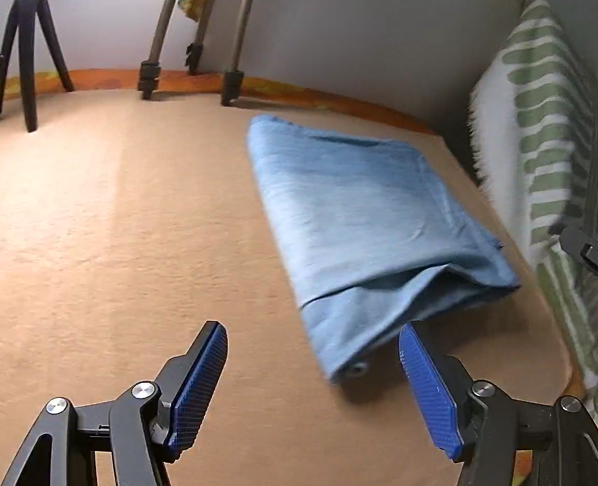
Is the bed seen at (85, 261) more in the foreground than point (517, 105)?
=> yes
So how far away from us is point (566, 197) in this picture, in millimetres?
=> 399
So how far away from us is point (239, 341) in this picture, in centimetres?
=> 20.8
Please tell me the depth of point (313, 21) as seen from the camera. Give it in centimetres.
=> 40.1
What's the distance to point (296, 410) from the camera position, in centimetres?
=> 19.1
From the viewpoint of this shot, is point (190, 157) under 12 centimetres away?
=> no
